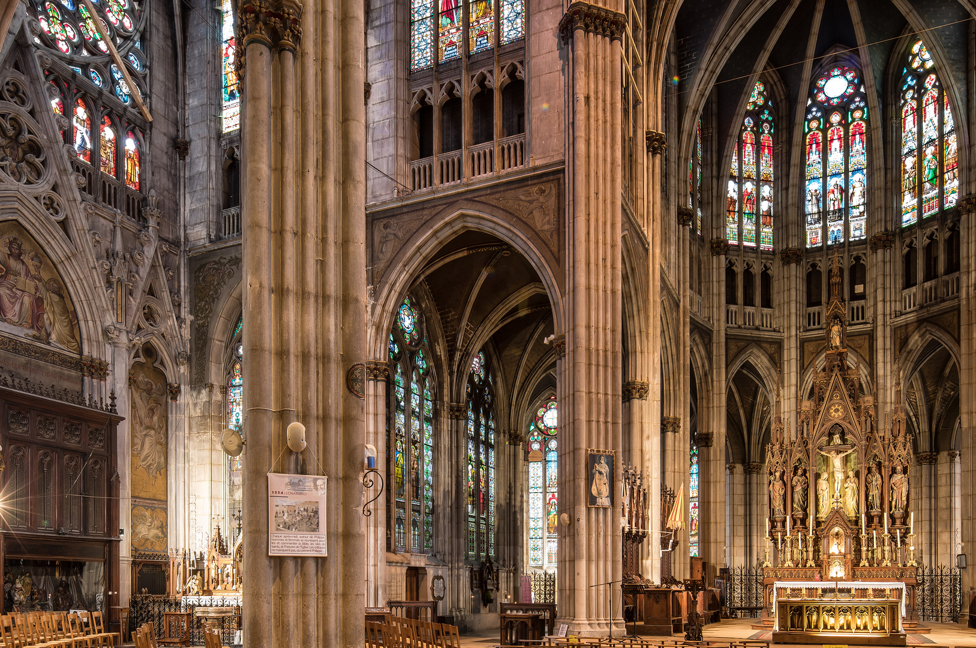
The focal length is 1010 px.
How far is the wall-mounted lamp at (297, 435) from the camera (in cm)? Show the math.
Edge pixels: (295, 421), (298, 452)
True size: about 31.3 cm
Size in the image = sqrt((298 - 295)^2 + (452 - 421)^2) = 31 px
Distance = focal length * true size / size in the image = 1010 * 31.3 / 31 = 1019.8 cm
